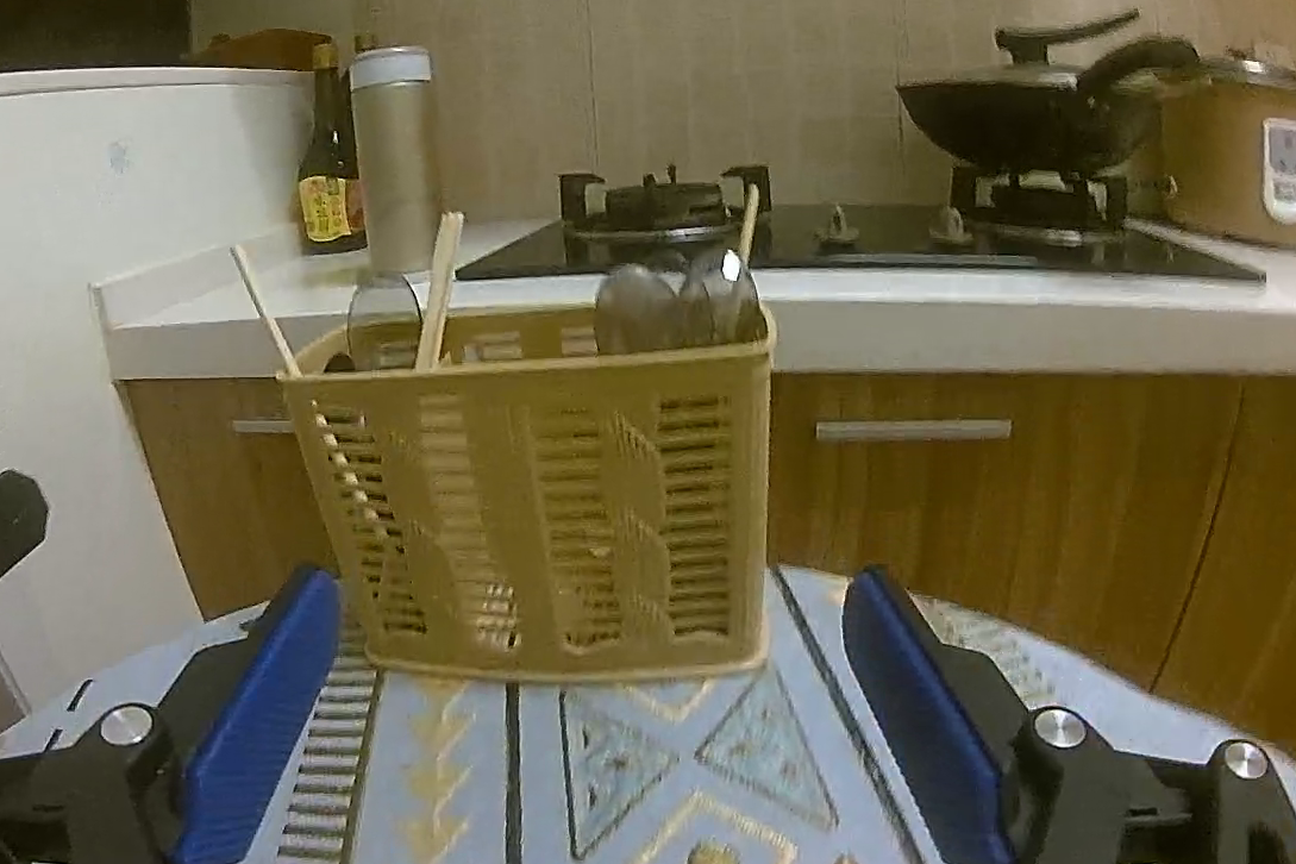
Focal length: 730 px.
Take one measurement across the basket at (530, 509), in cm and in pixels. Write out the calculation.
Actual size ≈ 16.2 cm
Opposite edges: (527, 311), (527, 680)
Apparent size = 680 - 311 = 369 px
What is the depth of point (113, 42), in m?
0.886
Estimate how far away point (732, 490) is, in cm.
26.3
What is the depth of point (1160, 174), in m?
0.759
